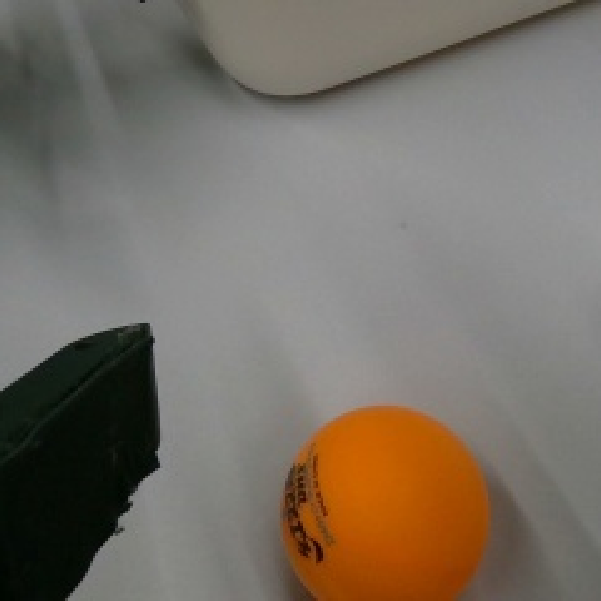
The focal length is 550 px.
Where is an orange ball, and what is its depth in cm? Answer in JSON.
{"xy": [384, 494], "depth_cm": 9.2}
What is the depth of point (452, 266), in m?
0.165
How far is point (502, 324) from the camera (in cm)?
15.2
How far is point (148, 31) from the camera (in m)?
0.252
